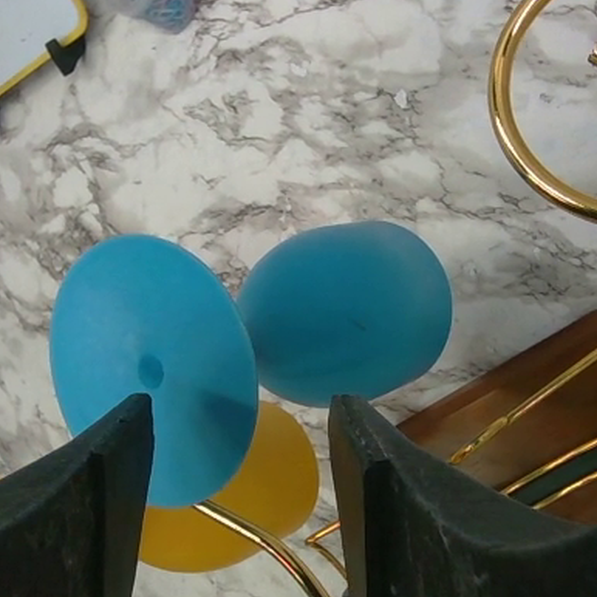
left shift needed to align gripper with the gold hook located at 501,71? nope
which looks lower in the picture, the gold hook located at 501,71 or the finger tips the finger tips
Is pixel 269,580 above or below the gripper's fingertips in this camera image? below
